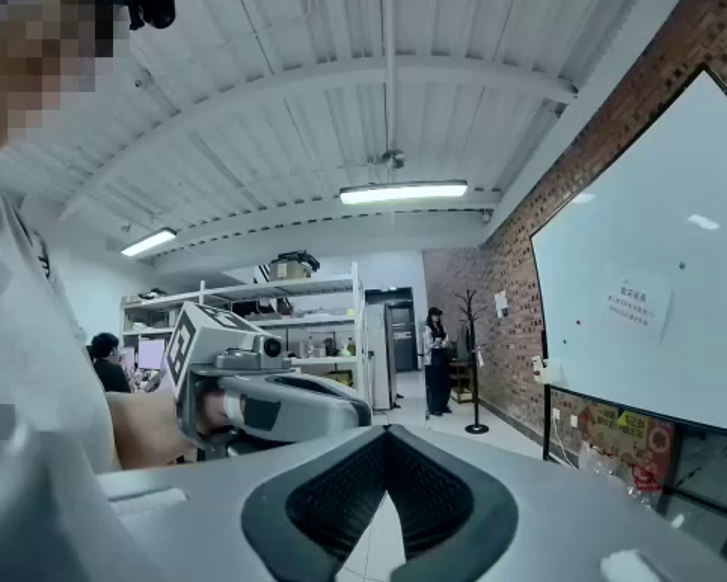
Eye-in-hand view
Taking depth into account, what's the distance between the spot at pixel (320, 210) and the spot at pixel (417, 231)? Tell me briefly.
Estimated: 4 feet.
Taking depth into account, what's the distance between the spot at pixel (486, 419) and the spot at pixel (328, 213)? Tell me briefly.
Estimated: 10 feet.
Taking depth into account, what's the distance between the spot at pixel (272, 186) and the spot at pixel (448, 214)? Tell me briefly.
Estimated: 7 feet.
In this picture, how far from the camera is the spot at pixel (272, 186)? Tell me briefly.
Depth: 8 feet.
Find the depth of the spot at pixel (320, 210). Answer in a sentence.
I'd estimate 9 feet.
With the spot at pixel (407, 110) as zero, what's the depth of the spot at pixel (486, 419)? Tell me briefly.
3 feet, approximately.
